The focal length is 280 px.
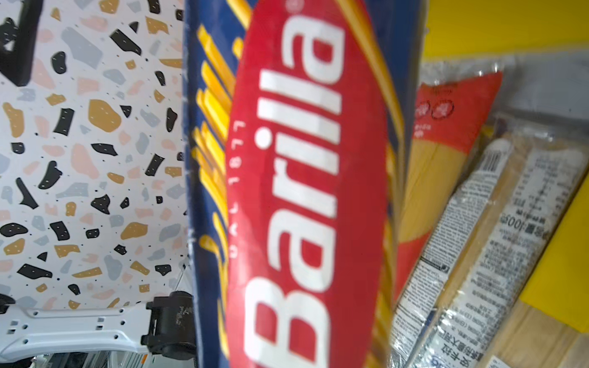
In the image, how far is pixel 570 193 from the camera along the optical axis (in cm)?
23.6

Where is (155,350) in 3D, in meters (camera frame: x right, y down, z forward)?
(-0.205, 0.230, 0.390)

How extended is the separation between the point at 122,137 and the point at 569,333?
740 mm

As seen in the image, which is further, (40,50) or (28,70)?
(40,50)

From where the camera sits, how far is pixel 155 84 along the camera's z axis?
0.637 meters

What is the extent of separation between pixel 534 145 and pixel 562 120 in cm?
5.0

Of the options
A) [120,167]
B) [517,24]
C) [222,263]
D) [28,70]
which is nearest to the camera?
[222,263]

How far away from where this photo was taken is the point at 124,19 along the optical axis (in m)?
0.585

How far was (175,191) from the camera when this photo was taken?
0.707 m

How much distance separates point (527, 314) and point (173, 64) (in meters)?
0.714

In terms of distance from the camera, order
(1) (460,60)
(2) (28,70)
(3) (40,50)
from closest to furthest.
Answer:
(2) (28,70)
(1) (460,60)
(3) (40,50)

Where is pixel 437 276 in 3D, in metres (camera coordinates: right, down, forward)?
(0.132, 0.082, 0.265)

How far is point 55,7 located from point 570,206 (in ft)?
2.591

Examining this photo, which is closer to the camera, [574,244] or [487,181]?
[574,244]

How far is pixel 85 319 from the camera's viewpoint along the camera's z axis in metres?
0.380

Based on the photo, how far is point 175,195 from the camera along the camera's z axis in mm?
708

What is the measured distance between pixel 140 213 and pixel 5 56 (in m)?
0.522

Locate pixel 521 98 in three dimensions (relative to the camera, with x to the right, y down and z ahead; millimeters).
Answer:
(228, -79, 307)

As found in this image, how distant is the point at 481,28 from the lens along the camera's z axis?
35.9cm

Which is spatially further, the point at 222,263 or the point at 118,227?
the point at 118,227

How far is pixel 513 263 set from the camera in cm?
23.7

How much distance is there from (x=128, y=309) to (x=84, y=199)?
0.330m

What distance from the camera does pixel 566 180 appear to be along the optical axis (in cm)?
23.7
